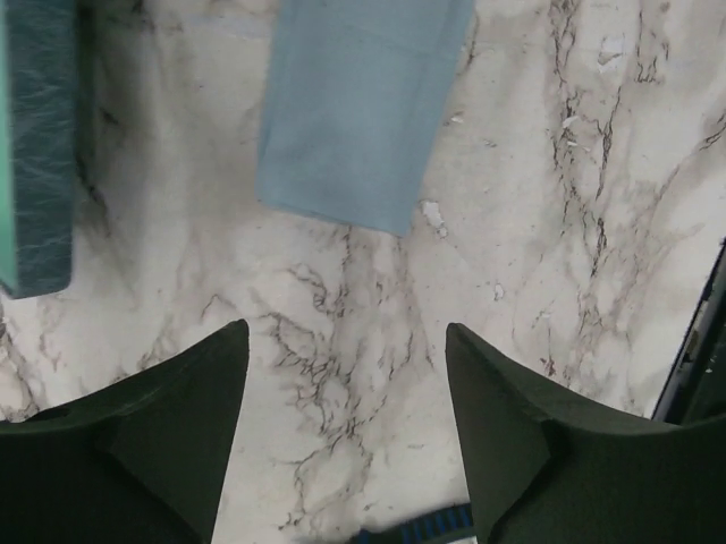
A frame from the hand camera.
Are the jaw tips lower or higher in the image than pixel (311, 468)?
higher
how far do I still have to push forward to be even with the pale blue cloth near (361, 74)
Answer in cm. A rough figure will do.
about 9 centimetres
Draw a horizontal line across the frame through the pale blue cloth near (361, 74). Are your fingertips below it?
yes
